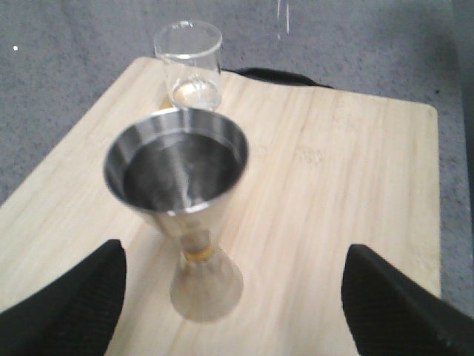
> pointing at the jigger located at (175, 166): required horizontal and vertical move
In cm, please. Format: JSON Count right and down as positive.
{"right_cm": -2.4, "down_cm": -1.9}
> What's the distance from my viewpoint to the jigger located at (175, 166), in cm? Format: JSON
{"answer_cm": 14.6}
